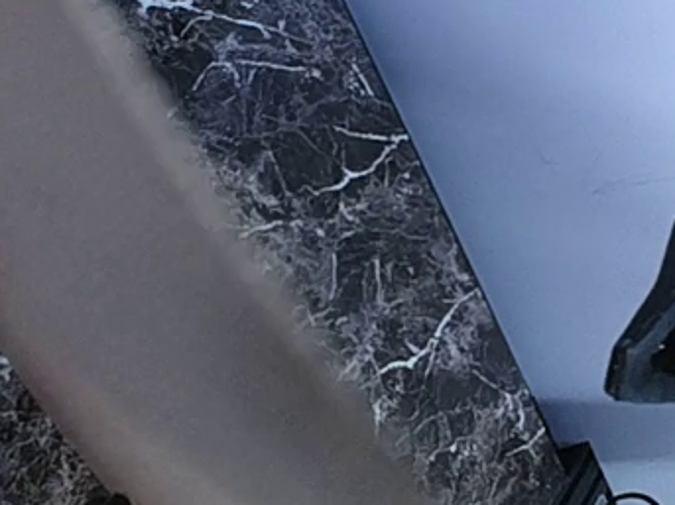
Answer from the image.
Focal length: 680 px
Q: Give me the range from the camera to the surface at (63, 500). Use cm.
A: approximately 31.7 centimetres
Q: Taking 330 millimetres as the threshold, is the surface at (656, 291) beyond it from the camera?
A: no
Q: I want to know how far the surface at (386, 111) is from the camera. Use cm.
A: approximately 68.1 centimetres
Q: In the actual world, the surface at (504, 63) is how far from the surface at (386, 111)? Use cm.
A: approximately 14.1 centimetres
